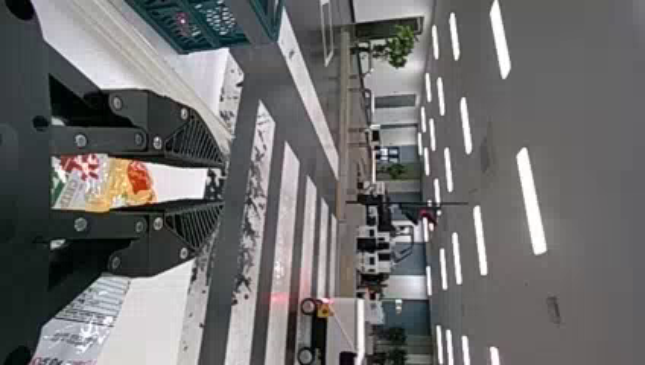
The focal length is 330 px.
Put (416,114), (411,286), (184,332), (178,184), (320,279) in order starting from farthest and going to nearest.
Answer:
(411,286) → (416,114) → (320,279) → (184,332) → (178,184)

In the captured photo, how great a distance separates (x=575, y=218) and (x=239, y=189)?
2926 mm

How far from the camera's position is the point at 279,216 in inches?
125.33

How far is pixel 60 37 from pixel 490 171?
5806 mm

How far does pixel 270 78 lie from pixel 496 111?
3.677 m

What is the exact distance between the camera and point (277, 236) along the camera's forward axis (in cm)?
313.4

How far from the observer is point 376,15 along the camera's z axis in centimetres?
975.7

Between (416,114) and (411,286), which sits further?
(411,286)

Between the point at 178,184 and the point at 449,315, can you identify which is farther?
the point at 449,315

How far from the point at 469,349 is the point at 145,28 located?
8.329 m

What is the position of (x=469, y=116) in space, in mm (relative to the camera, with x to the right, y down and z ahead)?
(2784, -1276, 6477)

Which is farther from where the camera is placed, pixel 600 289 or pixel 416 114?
pixel 416 114

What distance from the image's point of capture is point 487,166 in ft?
18.006

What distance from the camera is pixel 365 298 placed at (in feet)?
28.281

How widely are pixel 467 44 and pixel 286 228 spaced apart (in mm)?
5501

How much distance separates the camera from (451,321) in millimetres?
9071

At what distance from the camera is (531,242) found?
3.880 meters

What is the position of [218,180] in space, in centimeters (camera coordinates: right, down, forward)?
(-68.9, -0.6, 208.2)

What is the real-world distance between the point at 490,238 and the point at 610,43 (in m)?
3.609

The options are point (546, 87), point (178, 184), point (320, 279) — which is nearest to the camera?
point (178, 184)

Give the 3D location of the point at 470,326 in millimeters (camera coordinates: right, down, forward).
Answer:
(3013, 3060, 6911)

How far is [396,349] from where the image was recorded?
469.58 inches

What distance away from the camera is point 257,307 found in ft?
8.628
